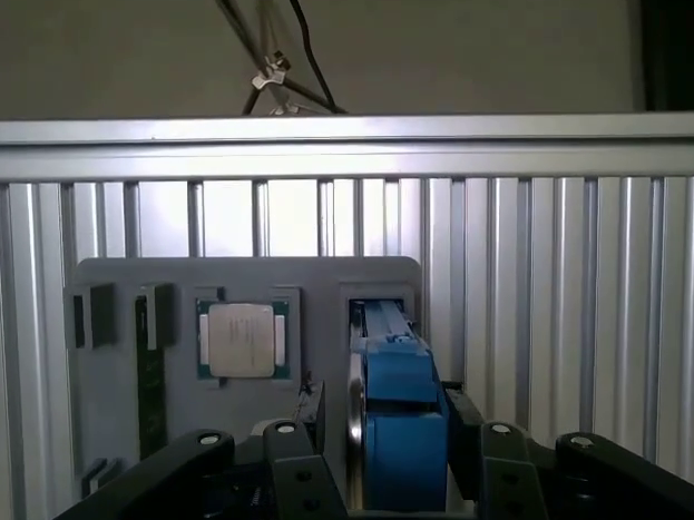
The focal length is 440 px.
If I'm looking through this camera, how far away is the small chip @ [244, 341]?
about 24.6 centimeters
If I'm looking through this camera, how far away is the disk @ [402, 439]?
about 10.4 centimeters
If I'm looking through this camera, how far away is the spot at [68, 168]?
about 26.5 centimeters
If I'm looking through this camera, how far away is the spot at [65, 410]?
about 27.2 centimeters
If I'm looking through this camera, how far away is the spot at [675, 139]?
about 26.1 centimeters
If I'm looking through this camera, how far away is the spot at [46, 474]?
about 27.4 centimeters
